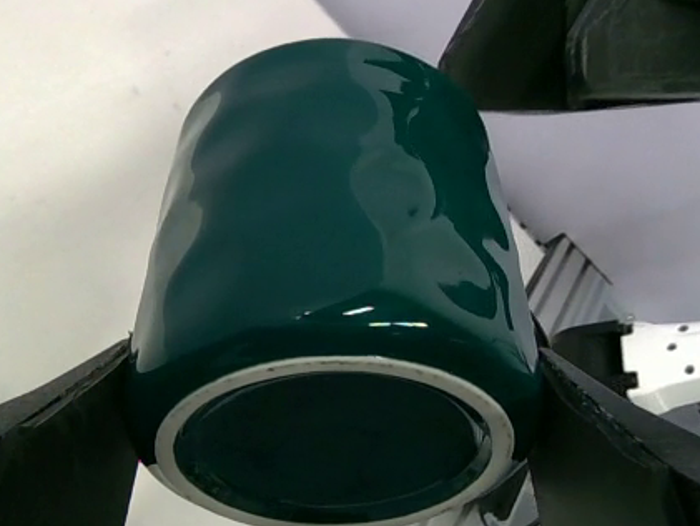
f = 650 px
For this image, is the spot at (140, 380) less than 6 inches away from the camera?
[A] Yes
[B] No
A
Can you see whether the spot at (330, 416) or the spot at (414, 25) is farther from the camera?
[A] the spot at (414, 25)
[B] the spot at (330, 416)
A
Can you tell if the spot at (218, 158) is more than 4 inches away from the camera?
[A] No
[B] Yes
B
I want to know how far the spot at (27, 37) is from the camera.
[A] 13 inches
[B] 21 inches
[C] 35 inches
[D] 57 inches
B
